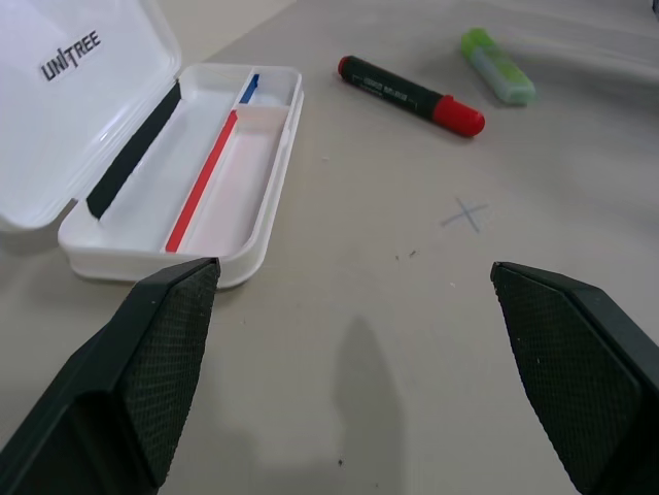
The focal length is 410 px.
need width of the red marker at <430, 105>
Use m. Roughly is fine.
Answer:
0.02 m
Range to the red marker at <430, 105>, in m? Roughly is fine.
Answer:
0.27 m
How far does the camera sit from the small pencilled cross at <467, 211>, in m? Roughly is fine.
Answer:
0.21 m
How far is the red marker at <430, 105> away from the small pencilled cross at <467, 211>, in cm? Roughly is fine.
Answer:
10 cm
